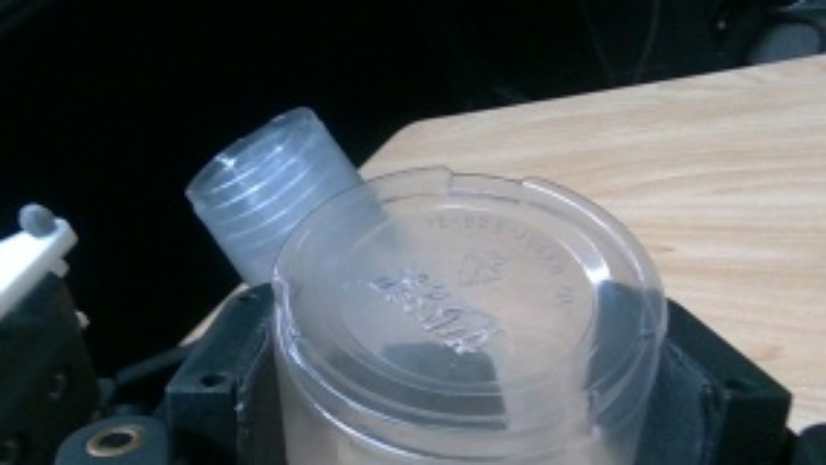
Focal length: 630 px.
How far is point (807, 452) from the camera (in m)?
0.067
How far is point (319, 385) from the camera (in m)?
0.073
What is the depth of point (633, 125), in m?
0.460
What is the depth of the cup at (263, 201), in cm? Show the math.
Real size ≈ 4.9 cm
Edge pixels: (213, 239), (337, 148)
Size in the image = √((337 - 213)² + (239 - 148)²) = 154 px
Distance from the camera = focal length × real size / size in the image = 630 × 4.9 / 154 = 20.0 cm
